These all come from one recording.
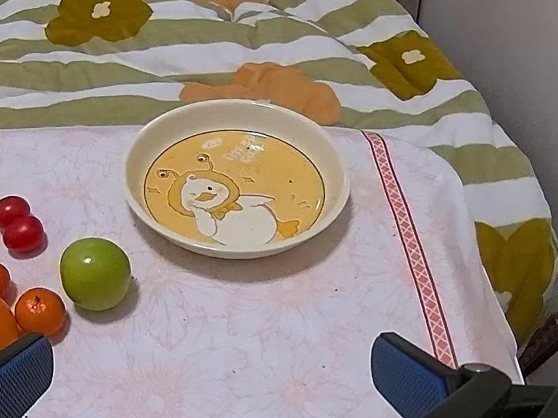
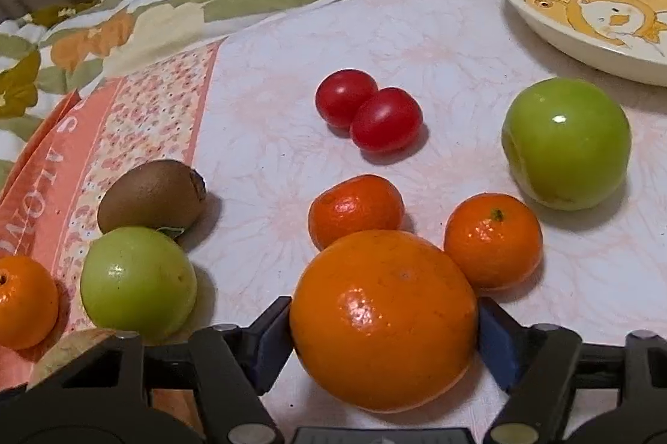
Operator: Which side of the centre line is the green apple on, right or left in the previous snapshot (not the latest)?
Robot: Left.
